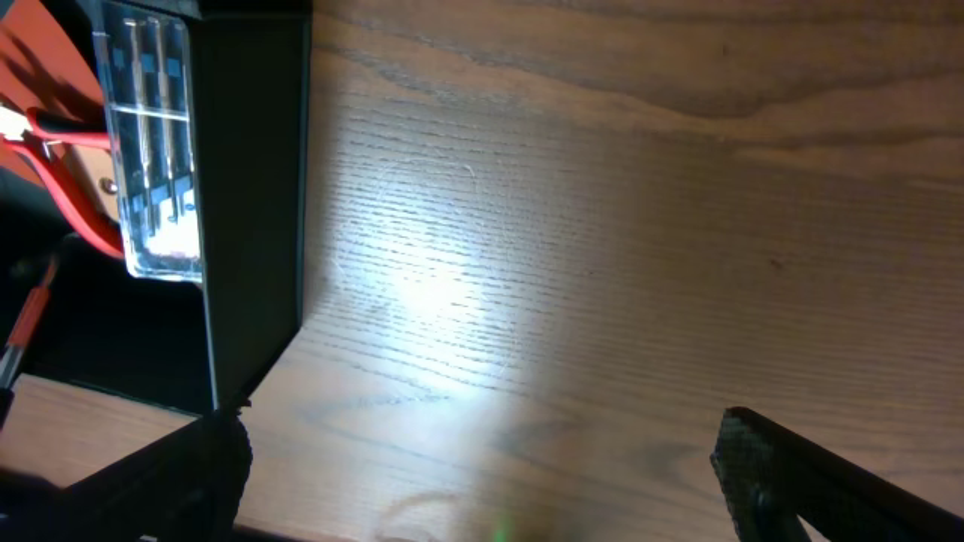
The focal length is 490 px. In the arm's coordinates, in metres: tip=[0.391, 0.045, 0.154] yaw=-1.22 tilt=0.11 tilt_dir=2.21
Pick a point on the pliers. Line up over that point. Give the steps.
Pliers: at (32, 130)
Going straight down, the gripper lands at: (514, 191)
Gap right in the image ≈ -0.223 m
Gap up in the image ≈ 0.031 m
Image right, in the arm's axes = (cos(yaw), sin(yaw)) = (cos(-1.22), sin(-1.22)) = (0.344, -0.939)
Image up, in the arm's axes = (-sin(yaw), cos(yaw)) = (0.939, 0.344)
Move = gap right × image right + gap up × image up = -0.223 × (0.344, -0.939) + 0.031 × (0.939, 0.344) = (-0.048, 0.220) m
Target = tip + move = (0.391, 0.045) + (-0.048, 0.220) = (0.343, 0.265) m
Distance to move = √((-0.048)² + 0.220²) = 0.225 m
Lined up already (within 0.02 m)? 0.225 ≥ 0.02, so no
